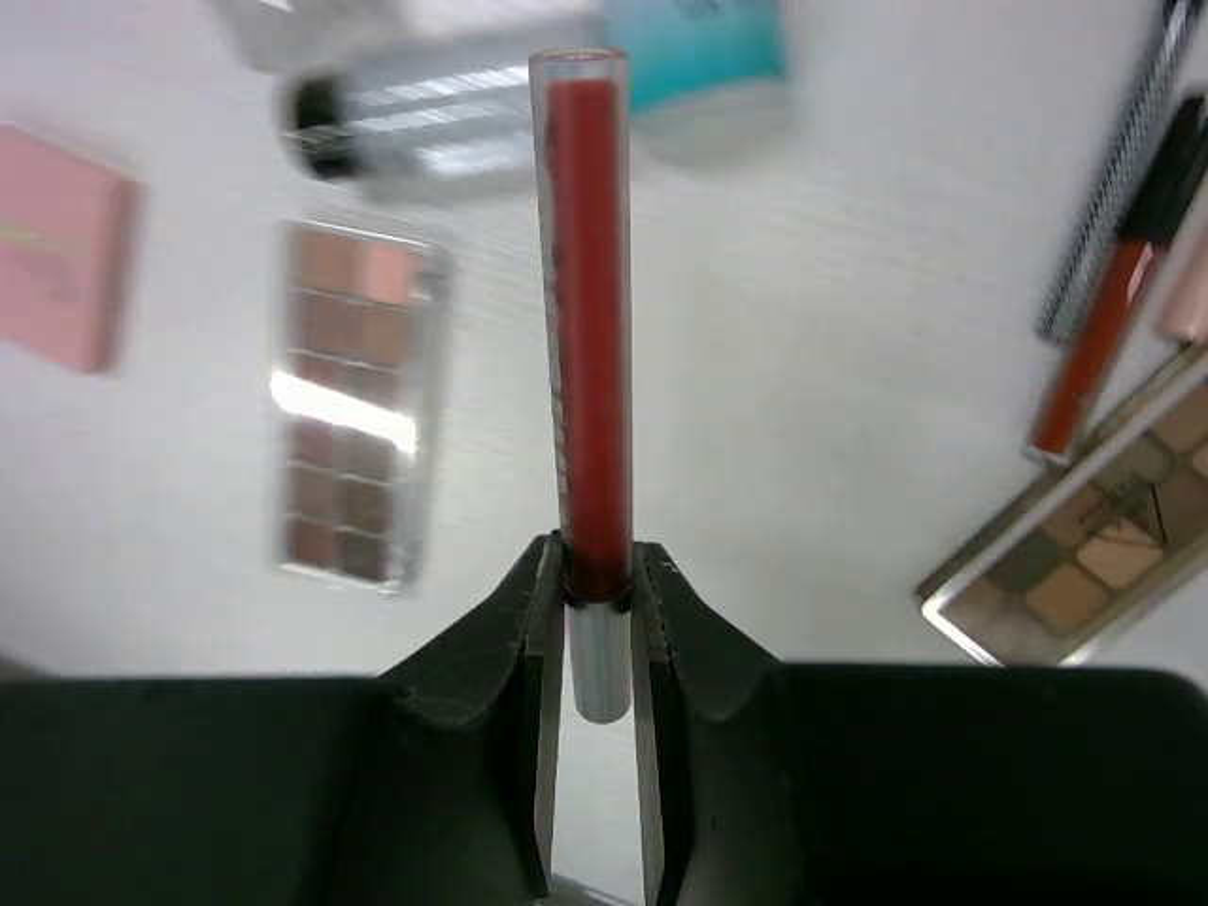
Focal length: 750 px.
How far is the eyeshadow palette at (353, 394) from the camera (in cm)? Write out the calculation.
Real size ≈ 12.7 cm
Opposite edges: (335, 577), (369, 233)
Apparent size = √((369 - 335)² + (577 - 233)²) = 346 px
Depth = focal length · real size / apparent size = 750 · 12.7 / 346 = 27.5 cm
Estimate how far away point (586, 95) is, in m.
0.092
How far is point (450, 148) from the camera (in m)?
0.201
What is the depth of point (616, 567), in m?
0.136
